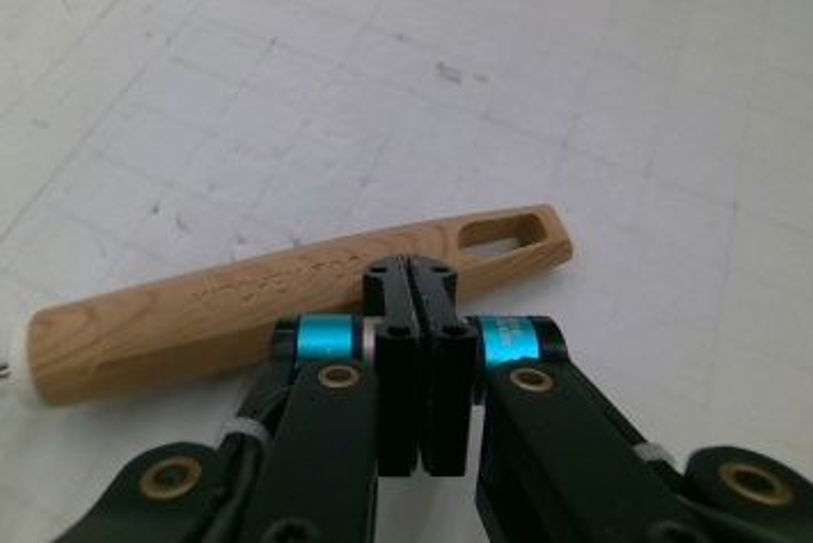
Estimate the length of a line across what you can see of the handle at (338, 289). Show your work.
True size ≈ 12.3 cm
Opposite edges: (13, 368), (567, 235)
Apparent size = √((567 − 13)² + (368 − 235)²) = 570 px
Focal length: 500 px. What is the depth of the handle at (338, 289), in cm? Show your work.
Depth = focal length × true size / apparent size = 500 × 12.3 / 570 = 10.8 cm
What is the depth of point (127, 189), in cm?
13.4
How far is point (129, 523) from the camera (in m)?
0.047
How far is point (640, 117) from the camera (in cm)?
14.8
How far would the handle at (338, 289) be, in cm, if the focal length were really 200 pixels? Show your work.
Depth = focal length × true size / apparent size = 200 × 12.3 / 570 = 4.3 cm
